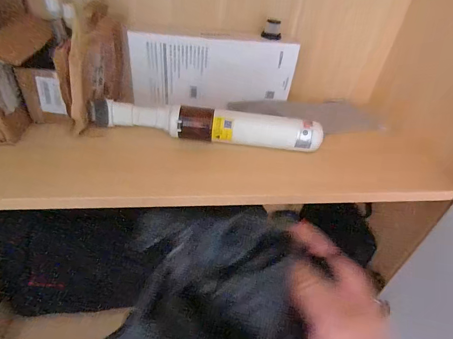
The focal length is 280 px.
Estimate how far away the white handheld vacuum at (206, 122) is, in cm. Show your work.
Opposite edges: (91, 112), (323, 137)
True size ≈ 37.1 cm
Apparent size = √((323 − 91)² + (137 − 112)²) = 233 px
Distance from the camera = focal length × true size / apparent size = 280 × 37.1 / 233 = 44.6 cm
